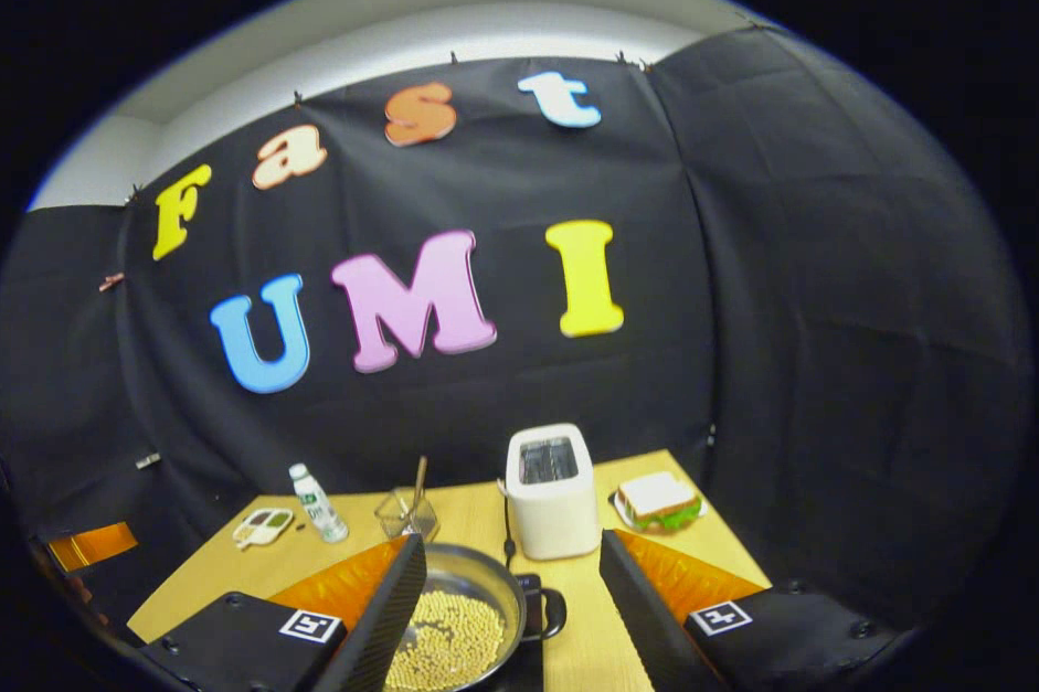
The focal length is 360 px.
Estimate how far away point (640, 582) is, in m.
0.091
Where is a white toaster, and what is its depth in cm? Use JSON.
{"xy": [547, 458], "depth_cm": 55.9}
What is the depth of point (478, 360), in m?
0.885
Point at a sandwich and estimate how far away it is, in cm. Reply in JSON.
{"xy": [660, 502], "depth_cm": 49.6}
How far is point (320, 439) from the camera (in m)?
0.912
